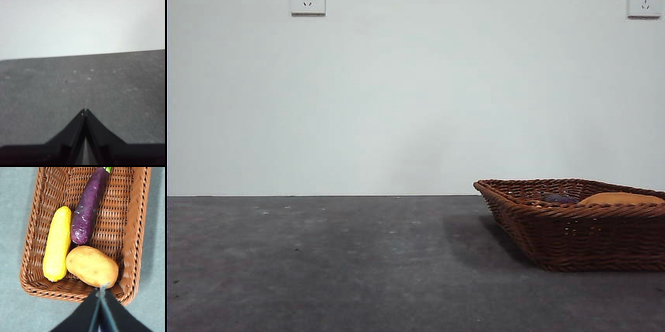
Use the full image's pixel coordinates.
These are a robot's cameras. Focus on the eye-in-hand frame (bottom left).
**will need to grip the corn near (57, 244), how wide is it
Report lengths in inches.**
1.6in

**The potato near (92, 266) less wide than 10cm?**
yep

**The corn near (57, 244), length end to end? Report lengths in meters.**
0.132m

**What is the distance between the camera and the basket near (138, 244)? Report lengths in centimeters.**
35.0cm

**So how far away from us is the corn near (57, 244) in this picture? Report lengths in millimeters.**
379mm

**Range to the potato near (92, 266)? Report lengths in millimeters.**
346mm

